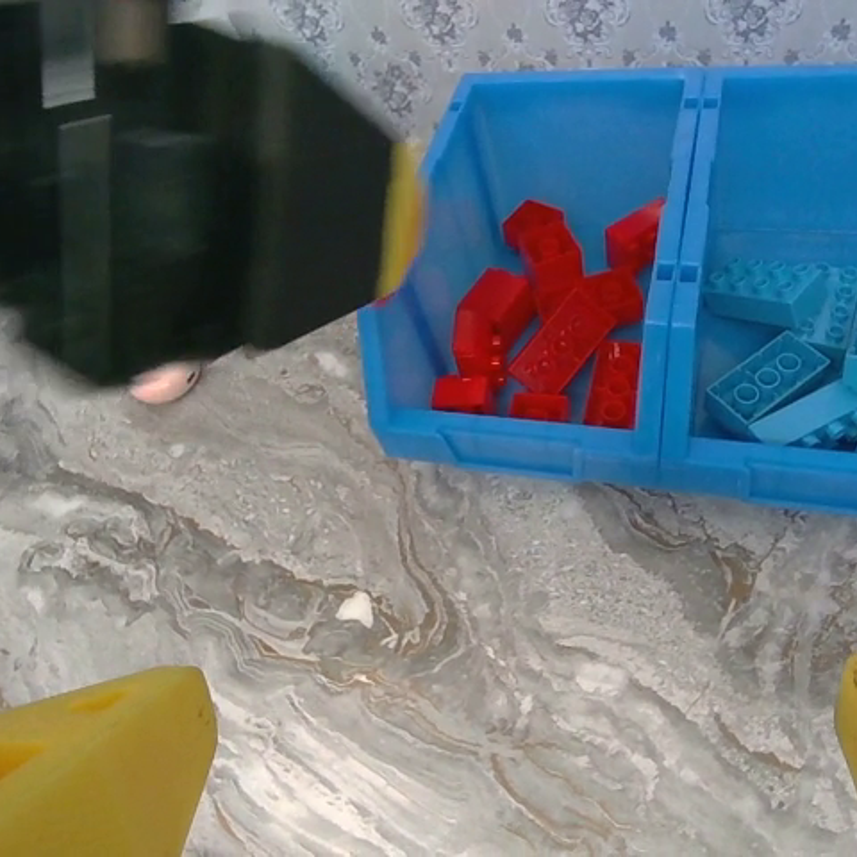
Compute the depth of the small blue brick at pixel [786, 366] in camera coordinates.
~15.5 in.
